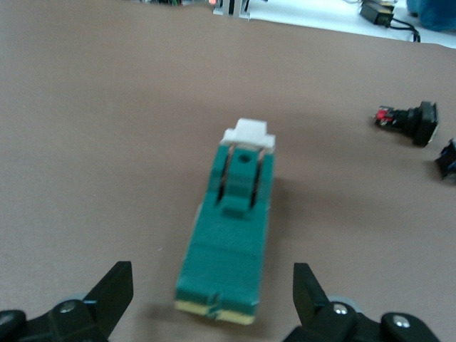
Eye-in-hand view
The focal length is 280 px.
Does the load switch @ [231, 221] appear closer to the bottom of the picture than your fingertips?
no
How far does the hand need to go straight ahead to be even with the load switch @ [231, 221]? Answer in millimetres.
13 millimeters
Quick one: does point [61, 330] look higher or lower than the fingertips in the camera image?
lower
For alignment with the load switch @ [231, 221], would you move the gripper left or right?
right
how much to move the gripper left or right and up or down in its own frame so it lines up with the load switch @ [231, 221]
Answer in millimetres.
11 millimeters to the right and 31 millimeters up
